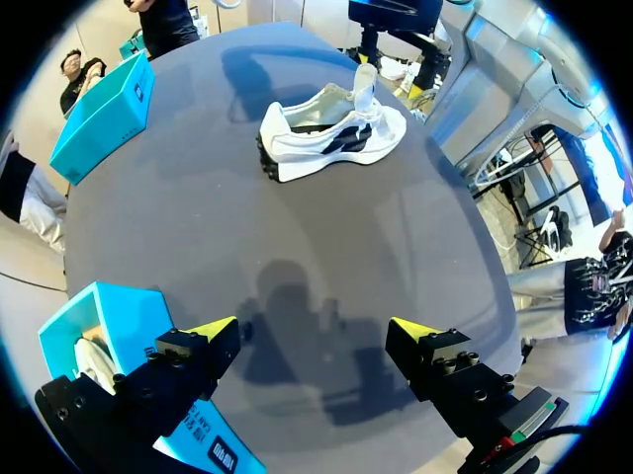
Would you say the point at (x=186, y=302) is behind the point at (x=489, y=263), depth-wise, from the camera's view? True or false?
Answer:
false
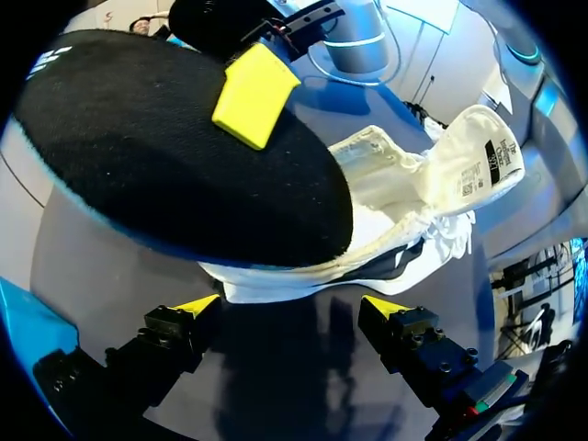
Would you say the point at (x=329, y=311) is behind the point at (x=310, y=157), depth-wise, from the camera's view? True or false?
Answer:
true
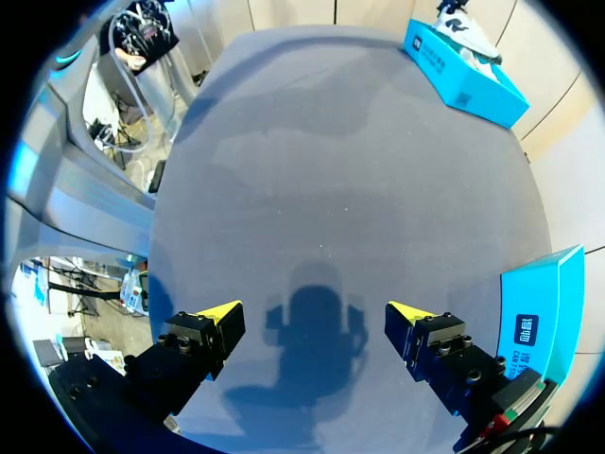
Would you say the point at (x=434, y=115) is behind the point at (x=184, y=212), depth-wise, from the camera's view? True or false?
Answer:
true
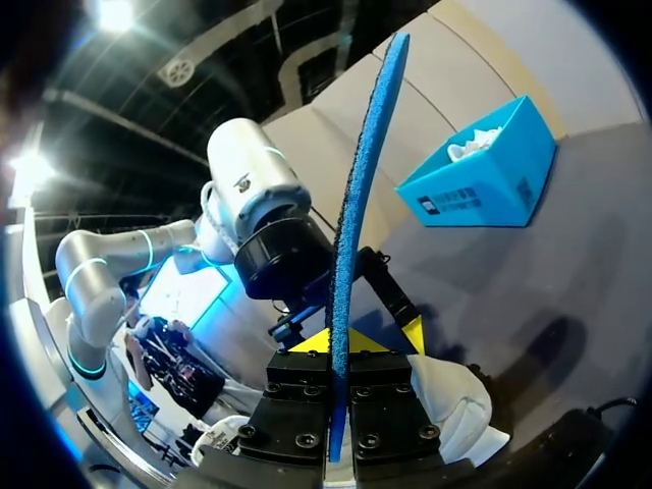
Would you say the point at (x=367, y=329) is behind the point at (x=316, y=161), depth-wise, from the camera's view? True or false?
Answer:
false
